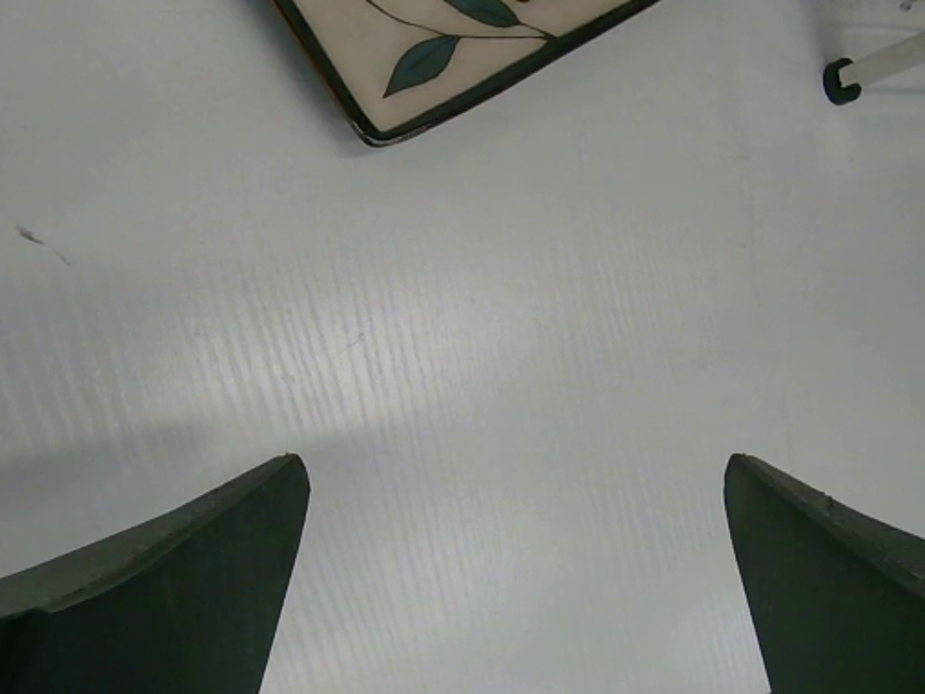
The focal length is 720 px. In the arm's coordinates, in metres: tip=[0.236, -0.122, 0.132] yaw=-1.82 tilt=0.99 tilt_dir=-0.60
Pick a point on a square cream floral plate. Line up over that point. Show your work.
Square cream floral plate: at (417, 31)
Going straight down, the gripper lands at: (357, 443)
Gap right in the picture ≈ 0.016 m
Gap up in the picture ≈ 0.148 m
Picture right, in the arm's axes = (cos(yaw), sin(yaw)) = (cos(-1.82), sin(-1.82)) = (-0.247, -0.969)
Picture up, in the arm's axes = (-sin(yaw), cos(yaw)) = (0.969, -0.247)
Move = gap right × picture right + gap up × picture up = 0.016 × (-0.247, -0.969) + 0.148 × (0.969, -0.247) = (0.139, -0.052) m
New position = tip + move = (0.236, -0.122) + (0.139, -0.052) = (0.375, -0.174) m
Distance to move = √(0.139² + (-0.052)²) = 0.148 m
Already lined up (within 0.02 m)? 0.148 ≥ 0.02, so no
